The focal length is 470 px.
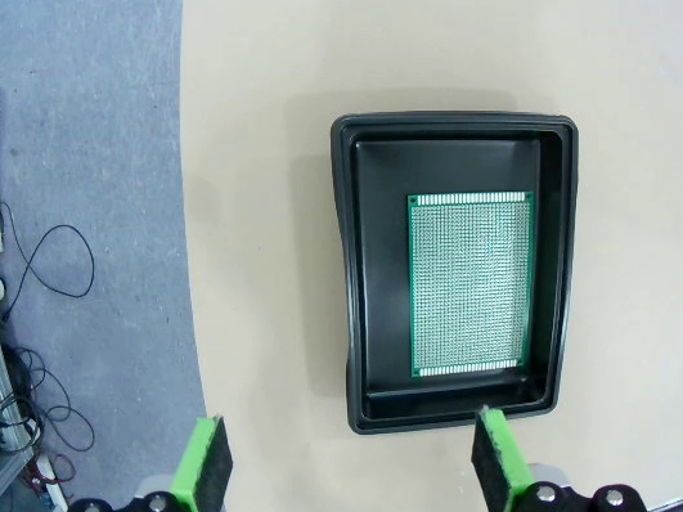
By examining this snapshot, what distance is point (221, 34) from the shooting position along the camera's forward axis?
0.805ft

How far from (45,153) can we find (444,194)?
3.961 feet

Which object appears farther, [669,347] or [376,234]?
[669,347]

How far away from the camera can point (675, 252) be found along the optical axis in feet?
0.945

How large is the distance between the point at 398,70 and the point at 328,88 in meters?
0.042

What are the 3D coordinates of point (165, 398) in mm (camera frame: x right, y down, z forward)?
(-519, 410, 1252)

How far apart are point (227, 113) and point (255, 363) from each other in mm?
157

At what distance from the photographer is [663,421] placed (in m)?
0.324

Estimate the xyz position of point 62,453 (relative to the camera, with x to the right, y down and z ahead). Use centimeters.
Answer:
(-96.9, 66.5, 129.8)

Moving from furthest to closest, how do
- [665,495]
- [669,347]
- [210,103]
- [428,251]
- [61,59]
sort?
[61,59]
[665,495]
[669,347]
[428,251]
[210,103]

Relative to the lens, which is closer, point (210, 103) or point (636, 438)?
point (210, 103)

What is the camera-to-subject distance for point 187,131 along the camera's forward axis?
0.258m

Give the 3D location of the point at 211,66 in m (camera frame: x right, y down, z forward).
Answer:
(-0.076, -0.111, 0.249)

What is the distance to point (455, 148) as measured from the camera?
262 millimetres

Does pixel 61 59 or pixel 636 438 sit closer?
pixel 636 438

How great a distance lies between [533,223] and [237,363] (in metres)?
0.210

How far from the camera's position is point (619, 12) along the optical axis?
0.247 meters

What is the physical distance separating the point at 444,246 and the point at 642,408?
23.6 cm

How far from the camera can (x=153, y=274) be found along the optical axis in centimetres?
116.5

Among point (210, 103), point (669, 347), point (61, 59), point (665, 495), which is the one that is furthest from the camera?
point (61, 59)

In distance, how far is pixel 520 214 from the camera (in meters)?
0.273

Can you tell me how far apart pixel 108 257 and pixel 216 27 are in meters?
1.069

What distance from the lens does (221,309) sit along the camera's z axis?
28.3cm
